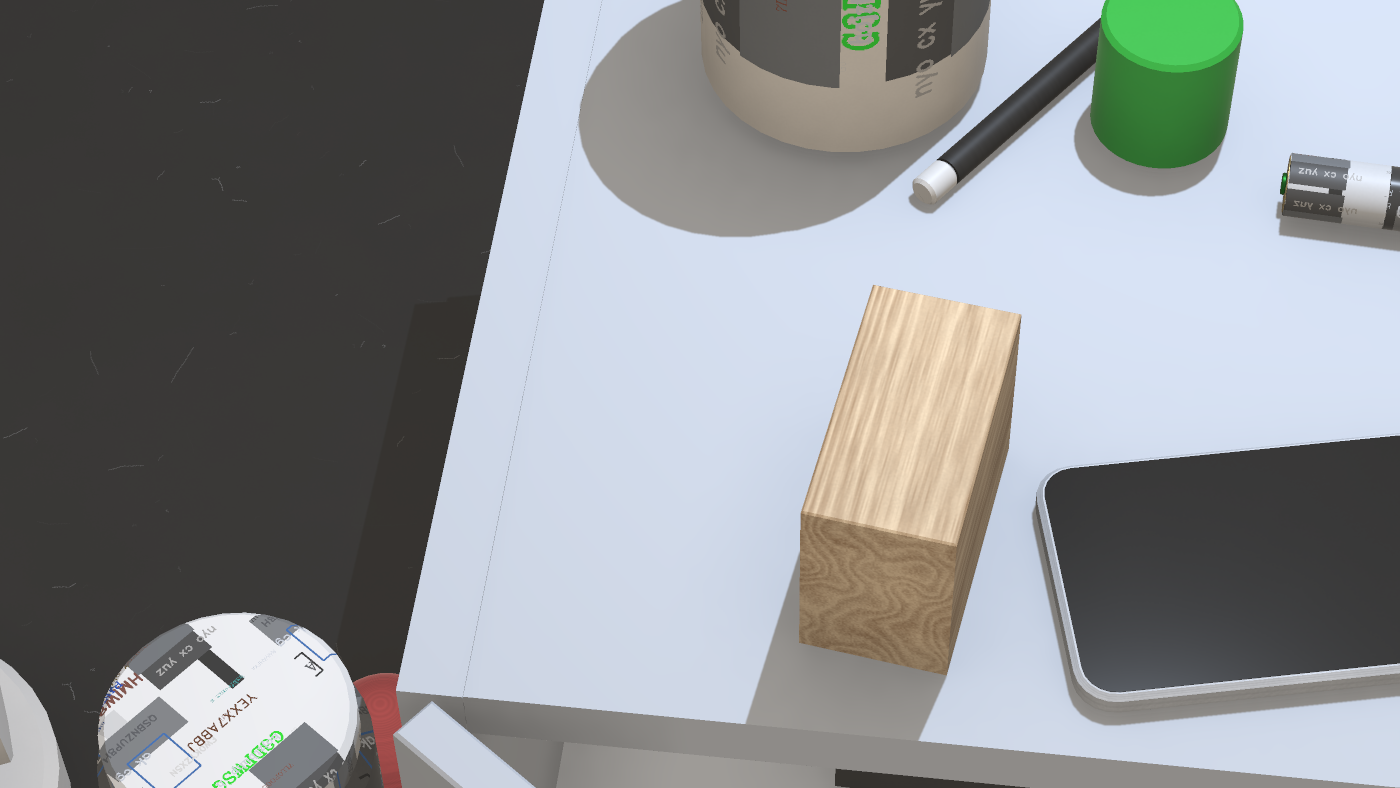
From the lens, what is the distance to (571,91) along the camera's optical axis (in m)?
0.972

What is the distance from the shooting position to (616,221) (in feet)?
3.087

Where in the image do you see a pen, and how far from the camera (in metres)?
(1008,118), 0.951 metres

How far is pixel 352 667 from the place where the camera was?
3.620ft

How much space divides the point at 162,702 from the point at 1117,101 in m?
0.324

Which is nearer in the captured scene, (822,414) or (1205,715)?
(1205,715)

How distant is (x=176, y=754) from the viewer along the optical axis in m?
0.911

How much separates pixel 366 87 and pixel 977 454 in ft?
1.693

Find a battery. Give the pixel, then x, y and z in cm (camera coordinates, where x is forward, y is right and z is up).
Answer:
(1341, 191), at (92.2, 18.3, 5.8)

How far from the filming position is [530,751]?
0.983m

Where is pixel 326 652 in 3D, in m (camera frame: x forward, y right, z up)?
(0.931, -0.107, -0.074)

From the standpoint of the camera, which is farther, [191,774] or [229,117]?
[229,117]

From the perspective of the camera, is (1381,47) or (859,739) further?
(1381,47)

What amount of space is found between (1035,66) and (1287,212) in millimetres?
94

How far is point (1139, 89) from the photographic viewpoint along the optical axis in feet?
3.034

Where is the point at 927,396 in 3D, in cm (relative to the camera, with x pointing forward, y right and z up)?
(82.4, 5.8, -0.1)

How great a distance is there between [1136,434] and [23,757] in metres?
0.386

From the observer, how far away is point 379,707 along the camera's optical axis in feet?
3.421

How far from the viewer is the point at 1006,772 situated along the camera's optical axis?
0.838 m
